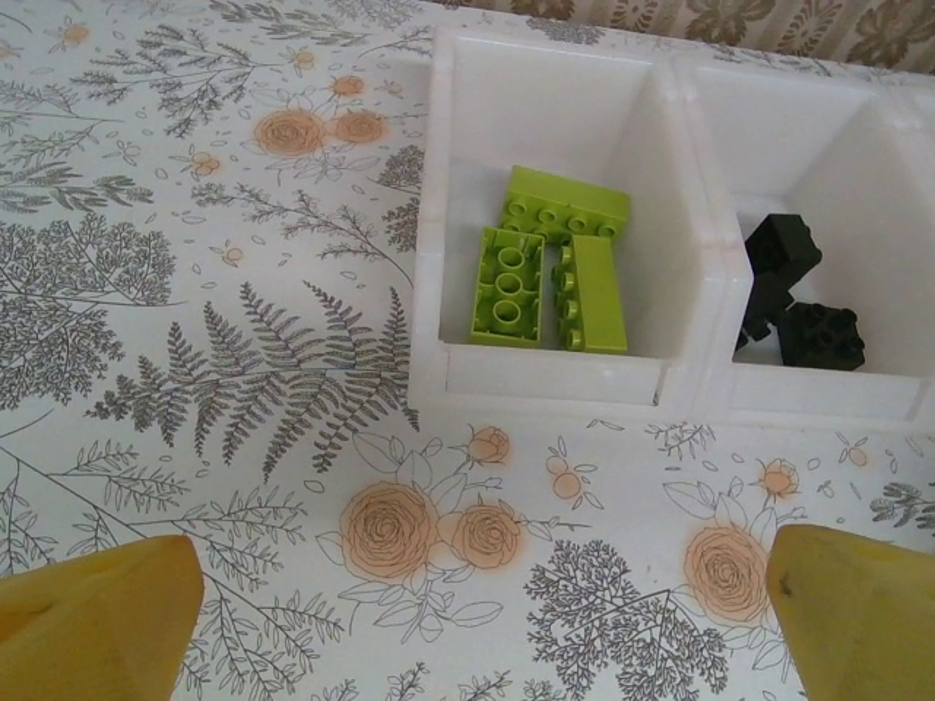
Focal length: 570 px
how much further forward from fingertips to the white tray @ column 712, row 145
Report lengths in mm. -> 205
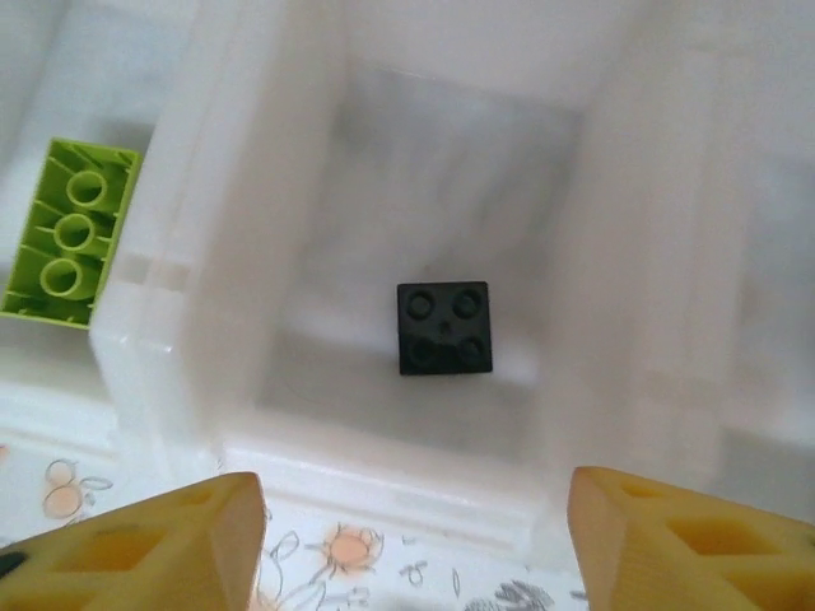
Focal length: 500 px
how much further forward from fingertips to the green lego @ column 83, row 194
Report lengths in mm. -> 106
